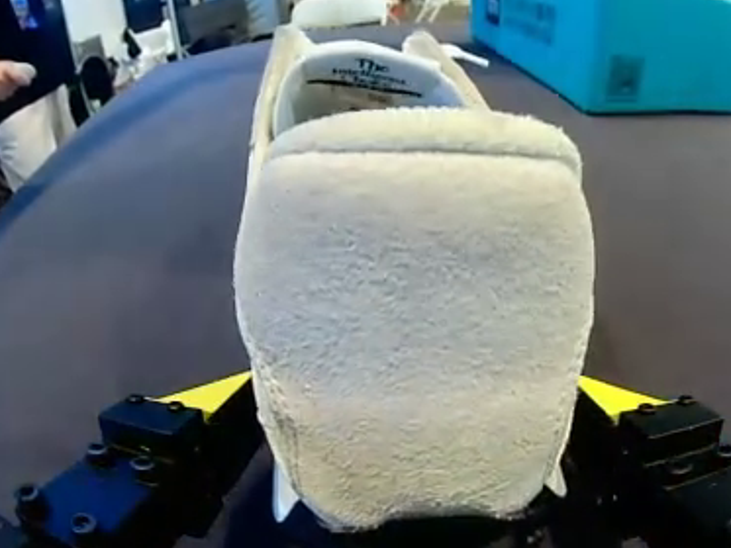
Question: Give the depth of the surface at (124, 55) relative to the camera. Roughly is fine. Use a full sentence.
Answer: The surface at (124, 55) lies at roughly 300 centimeters from the camera.

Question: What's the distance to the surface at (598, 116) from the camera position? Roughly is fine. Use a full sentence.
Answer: In camera coordinates, the surface at (598, 116) has a depth of 32 centimeters.

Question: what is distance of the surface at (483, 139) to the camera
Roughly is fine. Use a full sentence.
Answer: Along the camera's viewing axis, the surface at (483, 139) is 6 centimeters out.

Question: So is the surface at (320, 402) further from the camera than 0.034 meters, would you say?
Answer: Yes

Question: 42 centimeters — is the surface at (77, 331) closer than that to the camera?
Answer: Yes

